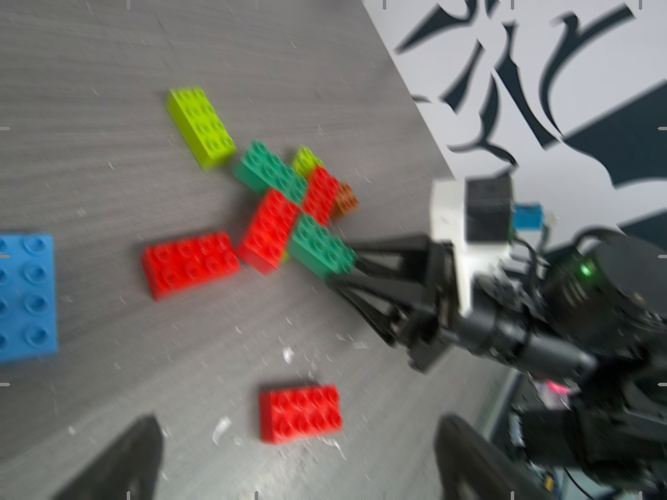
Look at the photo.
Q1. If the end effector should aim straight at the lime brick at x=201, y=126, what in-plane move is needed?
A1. I'd say 80 mm left and 56 mm up.

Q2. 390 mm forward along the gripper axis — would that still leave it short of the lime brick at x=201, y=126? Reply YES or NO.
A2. NO

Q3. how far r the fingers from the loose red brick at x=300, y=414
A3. 160 mm from the fingertips.

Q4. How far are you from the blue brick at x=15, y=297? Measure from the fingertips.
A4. It's 166 mm.

